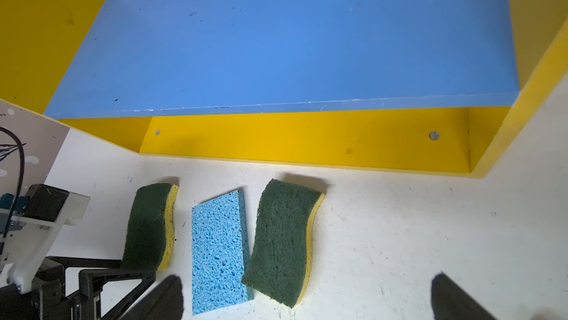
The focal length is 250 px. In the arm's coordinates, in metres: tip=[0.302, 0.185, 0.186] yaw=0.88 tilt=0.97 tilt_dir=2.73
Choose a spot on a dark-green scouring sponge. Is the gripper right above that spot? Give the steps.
Dark-green scouring sponge: pixel (277, 273)
Spot straight below the gripper: (375, 281)
Error right in the picture ≈ -0.097 m
Error up in the picture ≈ 0.006 m
Picture right, in the arm's axes = (cos(yaw), sin(yaw)) = (cos(0.88), sin(0.88)) = (0.637, 0.771)
Picture up, in the arm's axes = (-sin(yaw), cos(yaw)) = (-0.771, 0.637)
Move = error right × picture right + error up × picture up = -0.097 × (0.637, 0.771) + 0.006 × (-0.771, 0.637) = (-0.066, -0.071) m
Goal = tip + move = (0.302, 0.185) + (-0.066, -0.071) = (0.236, 0.114) m
Length of the move = √((-0.066)² + (-0.071)²) = 0.097 m
Lined up (within 0.02 m)? 0.097 ≥ 0.02, so no
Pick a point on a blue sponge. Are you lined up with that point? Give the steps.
Blue sponge: pixel (219, 241)
Spot straight below the gripper: (375, 281)
Error right in the picture ≈ -0.182 m
Error up in the picture ≈ 0.038 m
Picture right, in the arm's axes = (cos(yaw), sin(yaw)) = (cos(0.88), sin(0.88)) = (0.637, 0.771)
Picture up, in the arm's axes = (-sin(yaw), cos(yaw)) = (-0.771, 0.637)
Move = error right × picture right + error up × picture up = -0.182 × (0.637, 0.771) + 0.038 × (-0.771, 0.637) = (-0.145, -0.116) m
Goal = tip + move = (0.302, 0.185) + (-0.145, -0.116) = (0.157, 0.069) m
Length of the move = √((-0.145)² + (-0.116)²) = 0.186 m
Lined up (within 0.02 m)? 0.186 ≥ 0.02, so no
